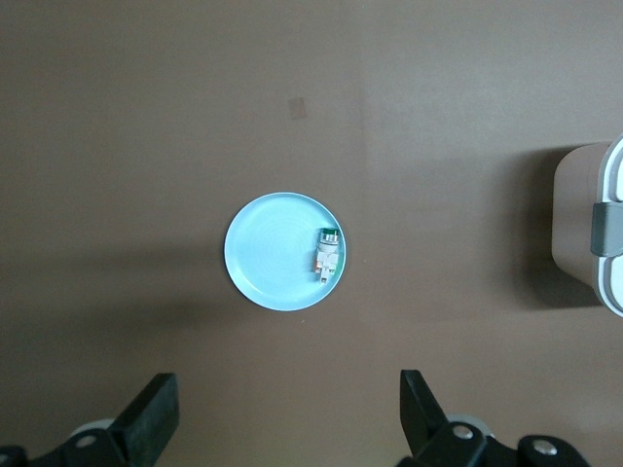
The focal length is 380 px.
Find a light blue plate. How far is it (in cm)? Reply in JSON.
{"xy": [274, 235], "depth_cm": 58.3}
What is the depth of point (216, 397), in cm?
63.2
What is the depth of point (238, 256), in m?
0.58
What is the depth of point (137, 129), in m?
0.55
